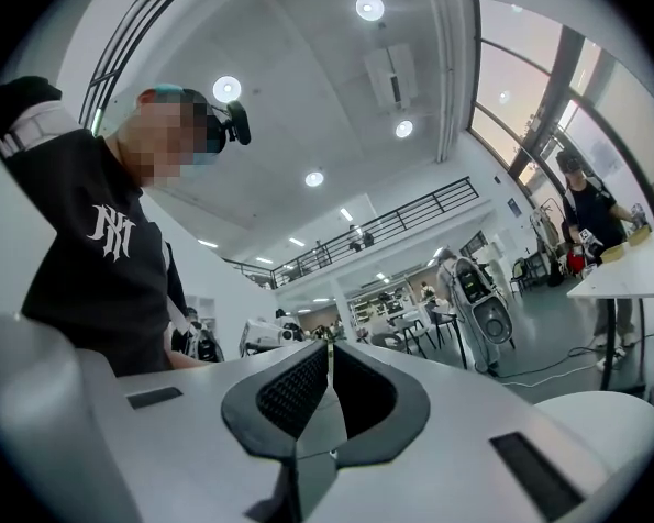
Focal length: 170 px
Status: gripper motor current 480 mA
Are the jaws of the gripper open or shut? The gripper's jaws look shut or nearly shut, with their tips close together.
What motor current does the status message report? 480 mA
Please tell me the depth of the spot at <478, 296> as seen from the camera. 3.9 feet
What's the camera depth reading for the spot at <283, 245>? 22.7 feet
Report the depth value at the balcony railing at <385, 223>. 16.0 feet
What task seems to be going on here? People seem to be working with or testing robotic equipment in a large indoor space.
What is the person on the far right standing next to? The person on the far right is standing next to a white table.
How far back from the lens is the spot at <336, 212>? 19.4 feet
